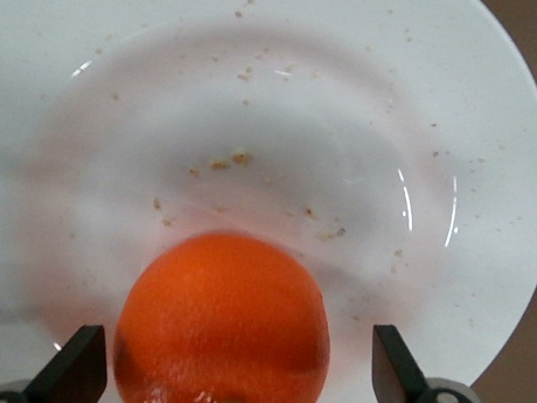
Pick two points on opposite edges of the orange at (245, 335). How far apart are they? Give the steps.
Actual span ≈ 6.9 cm
Edges: (116, 335), (328, 335)
Span in the image = 328 - 116 = 212 px
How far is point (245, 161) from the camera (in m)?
0.170
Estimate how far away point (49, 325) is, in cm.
17.8
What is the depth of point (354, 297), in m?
0.197
